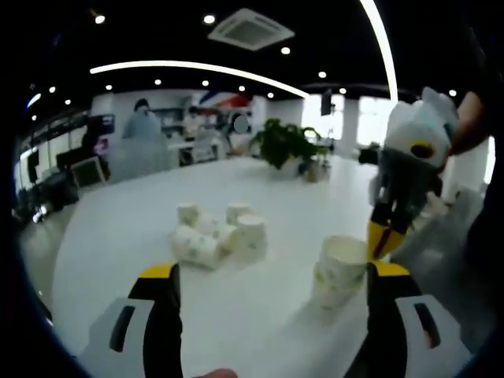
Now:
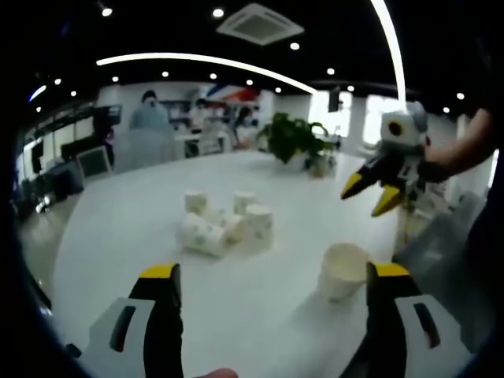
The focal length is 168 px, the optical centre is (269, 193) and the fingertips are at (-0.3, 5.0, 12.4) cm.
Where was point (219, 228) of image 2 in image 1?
[212, 240]
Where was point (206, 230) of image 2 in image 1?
[199, 242]
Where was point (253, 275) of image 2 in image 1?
[248, 285]
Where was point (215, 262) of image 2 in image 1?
[209, 273]
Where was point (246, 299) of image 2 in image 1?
[241, 309]
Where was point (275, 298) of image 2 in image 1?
[269, 307]
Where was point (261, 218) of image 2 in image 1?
[254, 228]
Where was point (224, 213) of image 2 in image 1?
[218, 224]
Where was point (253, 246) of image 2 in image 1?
[247, 256]
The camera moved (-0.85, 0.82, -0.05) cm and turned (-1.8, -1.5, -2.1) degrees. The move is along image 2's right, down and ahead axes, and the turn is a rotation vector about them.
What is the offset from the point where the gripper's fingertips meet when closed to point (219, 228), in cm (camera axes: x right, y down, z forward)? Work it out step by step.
In image 1: (212, 240)
Lens distortion: small
Corrected for the turn = (212, 240) rotated by (1.8, 1.5, 2.1) degrees = (216, 232)
Parallax in y = 232 - 228 = 4 px, too small to triangulate
Depth by eye: about 29.2 cm
Right of the camera: about -9.1 cm
Down from the camera: about 6.4 cm
From the fingertips = (right, down, depth) - fingertips = (-9.1, 6.4, 29.2) - (-0.3, 5.0, 12.4) = (-8.8, 1.4, 16.8) cm
Is that point where the fingertips would close? no
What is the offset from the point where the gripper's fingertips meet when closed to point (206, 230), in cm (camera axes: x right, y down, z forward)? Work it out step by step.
In image 1: (199, 242)
Lens distortion: small
Corrected for the turn = (199, 242) rotated by (1.8, 1.5, 2.1) degrees = (203, 233)
Parallax in x = 203 - 206 = -3 px, too small to triangulate
Depth by eye: about 28.0 cm
Right of the camera: about -11.2 cm
Down from the camera: about 6.5 cm
From the fingertips = (right, down, depth) - fingertips = (-11.2, 6.5, 28.0) - (-0.3, 5.0, 12.4) = (-10.9, 1.5, 15.6) cm
Is that point where the fingertips would close? no
